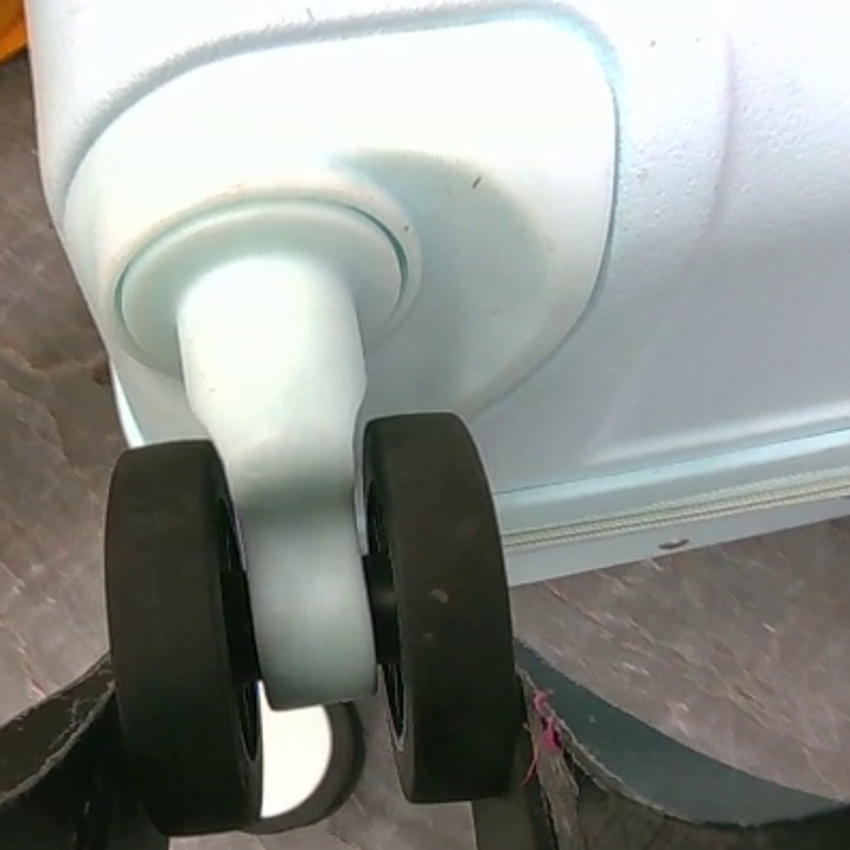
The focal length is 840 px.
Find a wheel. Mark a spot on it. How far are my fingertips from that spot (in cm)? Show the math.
Where the fingertips would meet: pixel (324, 629), depth ≈ 14.9 cm
Wheel: pixel (436, 562), depth ≈ 9.6 cm
Forward = object depth − fingertip depth = 9.6 − 14.9 = -5.3 cm
Right of the fingertips ≈ 1.3 cm
Down from the fingertips ≈ -1.5 cm
Total distance = √(forward² + right² + down²) = √((-5.3)² + 1.3² + (-1.5)²) = 5.7 cm
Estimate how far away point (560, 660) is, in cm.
31.8
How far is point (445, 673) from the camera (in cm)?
9.4
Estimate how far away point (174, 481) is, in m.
0.103
